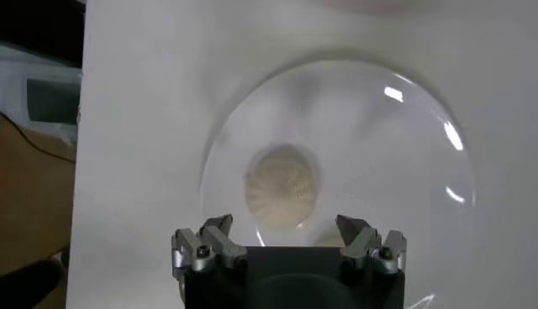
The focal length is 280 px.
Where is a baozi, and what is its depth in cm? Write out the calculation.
Pixel: (282, 186)
Edge pixels: (281, 147), (281, 228)
Apparent size = 228 - 147 = 81 px
True size ~ 9.6 cm
Distance = focal length * true size / apparent size = 280 * 9.6 / 81 = 33.2 cm
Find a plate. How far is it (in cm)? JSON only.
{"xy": [378, 126], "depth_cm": 32.4}
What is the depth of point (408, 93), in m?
0.322
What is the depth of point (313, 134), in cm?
32.1
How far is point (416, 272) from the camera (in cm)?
33.5
